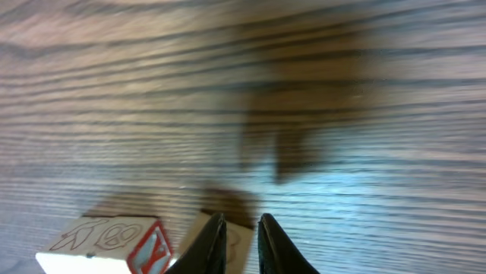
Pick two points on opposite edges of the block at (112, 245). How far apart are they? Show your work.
Real size ≈ 6.5 cm
Edge pixels: (47, 245), (169, 245)
Size in pixels = 169 - 47 = 122 px
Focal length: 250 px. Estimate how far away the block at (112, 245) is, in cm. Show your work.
Depth = focal length * real size / size in pixels = 250 * 6.5 / 122 = 13.3 cm
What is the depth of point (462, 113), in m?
0.08
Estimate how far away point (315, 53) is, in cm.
8.4
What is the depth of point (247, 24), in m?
0.09
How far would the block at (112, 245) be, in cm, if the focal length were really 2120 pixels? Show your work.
Depth = focal length * real size / size in pixels = 2120 * 6.5 / 122 = 113.0 cm
